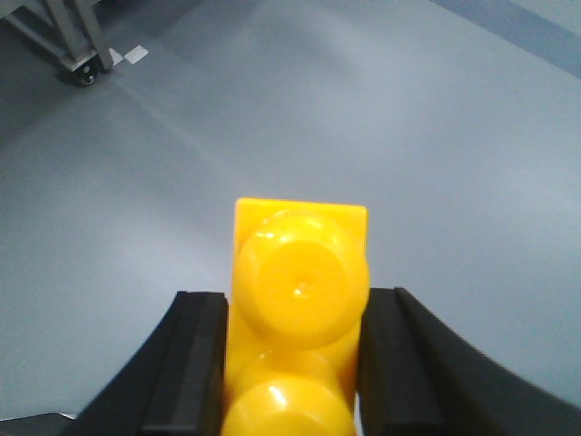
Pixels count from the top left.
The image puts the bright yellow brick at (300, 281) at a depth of 4 in.
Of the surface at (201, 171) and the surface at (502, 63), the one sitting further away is the surface at (502, 63).
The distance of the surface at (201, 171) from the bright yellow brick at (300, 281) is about 47 in.
